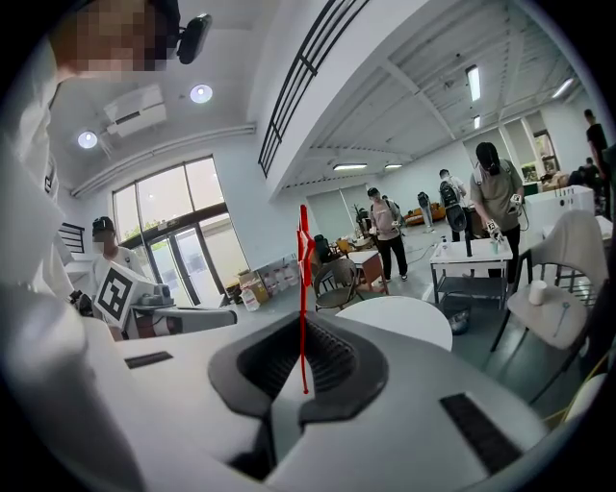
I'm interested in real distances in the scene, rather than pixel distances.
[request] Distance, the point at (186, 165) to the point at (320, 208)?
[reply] ~4.64 metres.
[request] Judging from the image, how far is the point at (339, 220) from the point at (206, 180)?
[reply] ~4.65 metres.
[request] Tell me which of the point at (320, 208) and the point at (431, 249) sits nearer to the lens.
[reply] The point at (431, 249).
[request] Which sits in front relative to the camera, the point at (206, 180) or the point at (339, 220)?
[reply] The point at (206, 180).
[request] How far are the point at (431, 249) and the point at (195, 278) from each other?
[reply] ~6.13 metres.
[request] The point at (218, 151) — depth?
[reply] ~3.63 metres.
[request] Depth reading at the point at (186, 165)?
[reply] ~3.45 metres.
